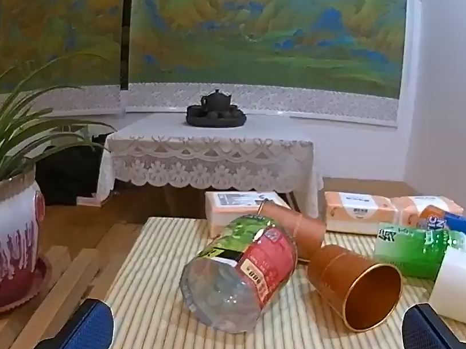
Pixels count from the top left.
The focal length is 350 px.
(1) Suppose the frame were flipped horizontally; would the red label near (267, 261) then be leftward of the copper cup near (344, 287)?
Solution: no
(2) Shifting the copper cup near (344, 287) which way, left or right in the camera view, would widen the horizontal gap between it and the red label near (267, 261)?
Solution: right
